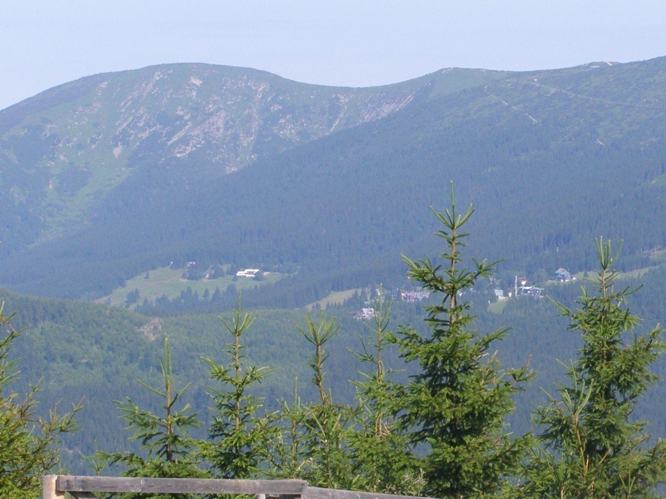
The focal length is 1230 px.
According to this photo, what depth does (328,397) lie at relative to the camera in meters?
22.0

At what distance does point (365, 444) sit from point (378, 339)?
225 inches

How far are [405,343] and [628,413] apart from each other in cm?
371

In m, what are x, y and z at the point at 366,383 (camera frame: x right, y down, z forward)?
(0.53, 2.11, 19.41)

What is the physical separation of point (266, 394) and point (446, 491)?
19.0ft

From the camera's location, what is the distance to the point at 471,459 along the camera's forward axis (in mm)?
15107

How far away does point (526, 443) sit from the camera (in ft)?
51.6

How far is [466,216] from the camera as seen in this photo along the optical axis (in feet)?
58.6

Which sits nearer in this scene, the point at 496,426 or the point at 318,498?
the point at 318,498

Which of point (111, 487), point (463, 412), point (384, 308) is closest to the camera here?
point (111, 487)

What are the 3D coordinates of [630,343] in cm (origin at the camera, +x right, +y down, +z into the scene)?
(449, 142, 1834)

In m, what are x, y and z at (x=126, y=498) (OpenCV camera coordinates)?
(-2.63, 3.19, 15.95)

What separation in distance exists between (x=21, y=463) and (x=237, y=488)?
5.36 metres

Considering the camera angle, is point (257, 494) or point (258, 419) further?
point (258, 419)

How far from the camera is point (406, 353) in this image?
16.3 m

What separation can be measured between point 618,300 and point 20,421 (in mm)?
9159

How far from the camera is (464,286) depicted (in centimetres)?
1639

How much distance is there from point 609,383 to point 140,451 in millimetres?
8270

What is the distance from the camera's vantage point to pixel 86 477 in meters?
8.57

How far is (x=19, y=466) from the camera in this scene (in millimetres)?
13941

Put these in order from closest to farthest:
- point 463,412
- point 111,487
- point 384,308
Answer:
point 111,487 → point 463,412 → point 384,308

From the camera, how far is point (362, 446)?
16467mm

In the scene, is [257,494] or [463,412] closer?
[257,494]
